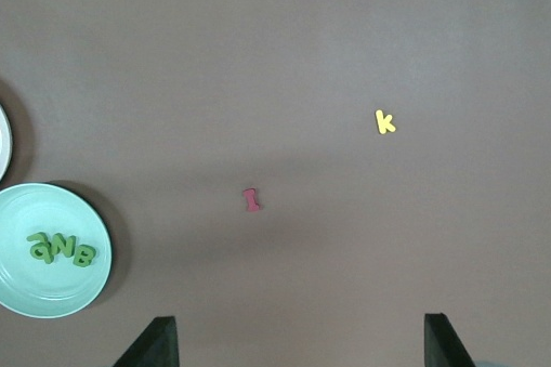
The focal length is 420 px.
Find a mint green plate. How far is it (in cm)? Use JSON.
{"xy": [35, 288], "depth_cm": 61.4}
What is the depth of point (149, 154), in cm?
59.5
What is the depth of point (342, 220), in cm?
61.0
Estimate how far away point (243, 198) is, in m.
0.604
